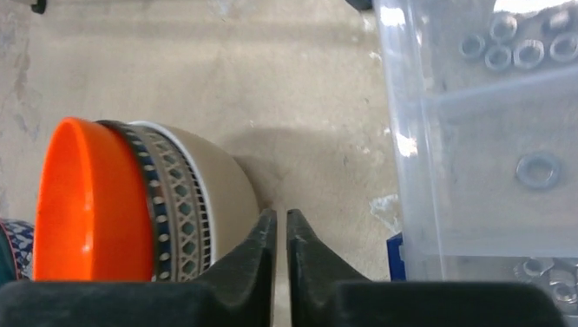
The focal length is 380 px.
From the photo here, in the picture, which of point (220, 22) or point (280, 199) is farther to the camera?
point (220, 22)

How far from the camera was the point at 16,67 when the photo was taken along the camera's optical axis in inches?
17.55

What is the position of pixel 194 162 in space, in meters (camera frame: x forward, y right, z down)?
(0.168, -0.042, 0.000)

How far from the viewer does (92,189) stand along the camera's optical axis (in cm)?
12.9

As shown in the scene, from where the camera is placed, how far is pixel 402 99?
0.138 metres

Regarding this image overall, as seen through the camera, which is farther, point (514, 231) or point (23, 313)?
point (514, 231)

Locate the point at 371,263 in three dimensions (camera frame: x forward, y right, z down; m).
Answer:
(0.186, 0.041, 0.050)

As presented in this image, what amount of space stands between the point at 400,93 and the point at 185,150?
0.096 metres

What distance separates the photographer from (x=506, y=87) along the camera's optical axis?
0.117m

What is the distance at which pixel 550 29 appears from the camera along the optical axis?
111mm

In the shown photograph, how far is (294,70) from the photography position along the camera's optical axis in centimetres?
21.1

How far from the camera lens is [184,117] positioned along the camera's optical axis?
266mm

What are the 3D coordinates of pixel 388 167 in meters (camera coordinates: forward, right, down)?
(0.180, 0.047, 0.002)

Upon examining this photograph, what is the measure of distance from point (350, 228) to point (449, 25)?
10.5 centimetres

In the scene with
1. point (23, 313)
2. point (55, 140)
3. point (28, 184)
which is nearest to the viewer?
point (23, 313)

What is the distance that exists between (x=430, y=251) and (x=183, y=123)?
19.5cm

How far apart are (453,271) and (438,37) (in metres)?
0.079

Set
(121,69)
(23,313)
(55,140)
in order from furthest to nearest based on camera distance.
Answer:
(121,69) → (55,140) → (23,313)

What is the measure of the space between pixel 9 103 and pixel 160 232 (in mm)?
447

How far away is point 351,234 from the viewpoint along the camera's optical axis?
0.192 m

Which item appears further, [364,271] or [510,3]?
[364,271]

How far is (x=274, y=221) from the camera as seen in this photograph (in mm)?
129
